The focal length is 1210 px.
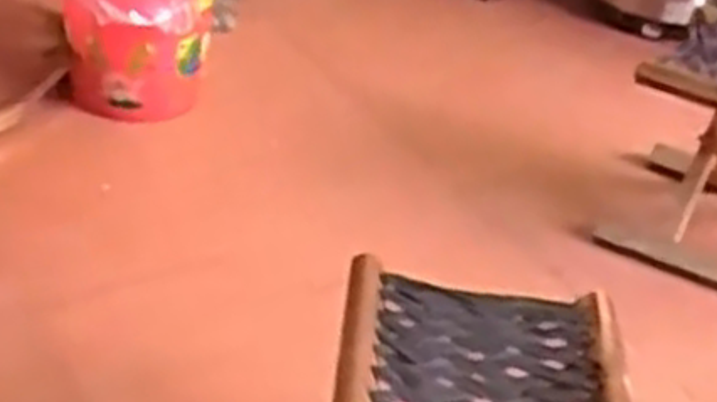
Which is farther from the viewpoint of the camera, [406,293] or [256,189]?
[256,189]

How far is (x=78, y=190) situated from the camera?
1498 millimetres

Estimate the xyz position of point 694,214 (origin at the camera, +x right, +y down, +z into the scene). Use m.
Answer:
(0.408, 0.016, 1.515)

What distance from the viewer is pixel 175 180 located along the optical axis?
153.1 cm

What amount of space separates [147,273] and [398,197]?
34.6cm

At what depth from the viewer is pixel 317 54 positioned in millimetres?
1879

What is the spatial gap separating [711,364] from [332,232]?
45.2cm

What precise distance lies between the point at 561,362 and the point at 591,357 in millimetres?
24

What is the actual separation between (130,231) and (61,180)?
135mm

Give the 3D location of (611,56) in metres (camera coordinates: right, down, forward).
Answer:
(0.389, -0.224, 1.896)

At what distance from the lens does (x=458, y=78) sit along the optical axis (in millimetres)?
1845

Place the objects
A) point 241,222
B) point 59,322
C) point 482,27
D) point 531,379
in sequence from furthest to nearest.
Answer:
point 482,27 → point 241,222 → point 59,322 → point 531,379

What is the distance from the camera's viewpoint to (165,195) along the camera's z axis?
1.50m

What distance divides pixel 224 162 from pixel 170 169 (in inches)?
2.81

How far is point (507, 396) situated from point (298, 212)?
596 millimetres

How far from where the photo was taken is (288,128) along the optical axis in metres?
1.64

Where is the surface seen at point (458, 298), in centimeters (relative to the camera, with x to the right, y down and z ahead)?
(8.2, 8.1, 101.3)

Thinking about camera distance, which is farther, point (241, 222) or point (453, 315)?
point (241, 222)

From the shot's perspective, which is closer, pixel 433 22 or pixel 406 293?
pixel 406 293

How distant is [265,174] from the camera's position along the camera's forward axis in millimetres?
1553

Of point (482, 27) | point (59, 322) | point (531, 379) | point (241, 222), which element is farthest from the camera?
point (482, 27)

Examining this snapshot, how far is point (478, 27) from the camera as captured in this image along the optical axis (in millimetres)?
2017

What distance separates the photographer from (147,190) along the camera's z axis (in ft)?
4.97
